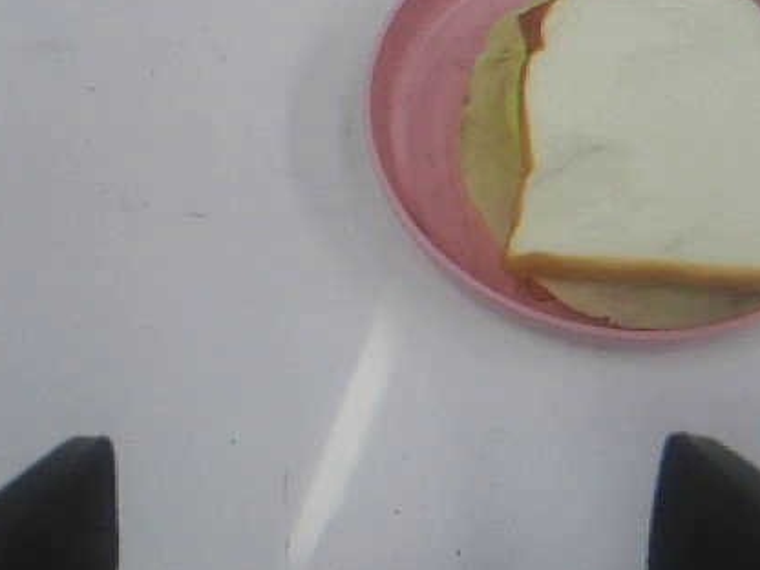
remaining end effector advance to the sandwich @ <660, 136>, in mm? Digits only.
231
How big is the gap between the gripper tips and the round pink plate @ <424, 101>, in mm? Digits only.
298
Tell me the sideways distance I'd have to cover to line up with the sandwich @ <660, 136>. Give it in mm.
106 right
